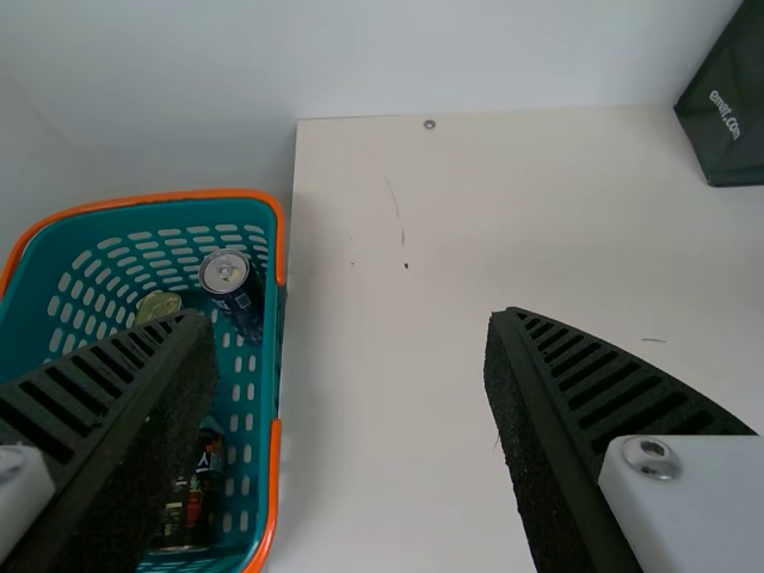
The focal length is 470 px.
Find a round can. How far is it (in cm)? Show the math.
Location: (229, 279)
Edges: (220, 310), (259, 278)
Size in pixels = sqrt((259 - 220)**2 + (310 - 278)**2) = 50 px
Real size ~ 5.4 cm
Distance = focal length * real size / size in pixels = 470 * 5.4 / 50 = 50.8 cm
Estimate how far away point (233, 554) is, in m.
0.477
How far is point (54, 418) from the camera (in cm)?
7.8
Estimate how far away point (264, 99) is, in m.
0.569
